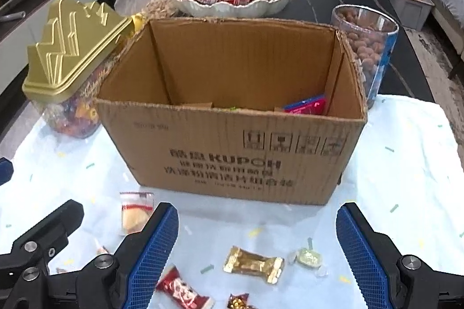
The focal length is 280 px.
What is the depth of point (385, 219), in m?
0.30
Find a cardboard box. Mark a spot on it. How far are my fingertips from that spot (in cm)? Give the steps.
Where the fingertips would meet: pixel (259, 207), depth ≈ 12.9 cm
Cardboard box: pixel (236, 155), depth ≈ 24.1 cm
Ahead = object depth - fingertip depth = 24.1 - 12.9 = 11.2 cm
Right of the fingertips ≈ -2.0 cm
Down from the fingertips ≈ -1.6 cm
Straight-line distance = √(ahead² + right² + down²) = √(11.2² + (-2.0)² + (-1.6)²) = 11.5 cm
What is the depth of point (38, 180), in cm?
31.8
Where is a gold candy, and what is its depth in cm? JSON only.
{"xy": [253, 265], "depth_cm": 26.1}
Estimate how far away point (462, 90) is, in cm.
108.6
